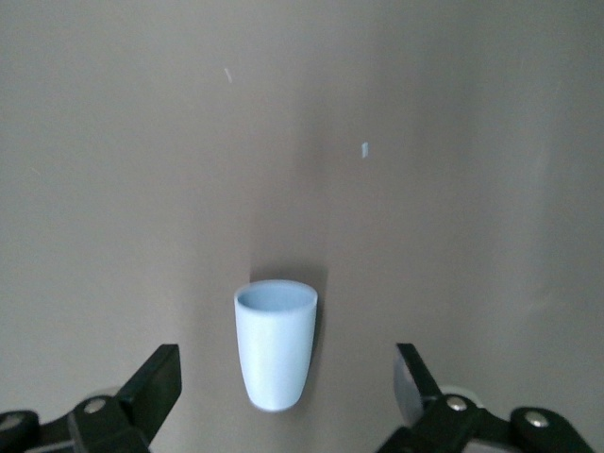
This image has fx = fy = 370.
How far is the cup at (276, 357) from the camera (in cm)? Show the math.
Actual size ≈ 13.1 cm
Edges: (276, 280), (276, 411)
Size in pixels = 411 - 280 = 131 px
Distance = focal length × actual size / size in pixels = 370 × 13.1 / 131 = 37.0 cm
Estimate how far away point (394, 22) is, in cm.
37.2
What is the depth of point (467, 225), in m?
0.396
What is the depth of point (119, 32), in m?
0.347
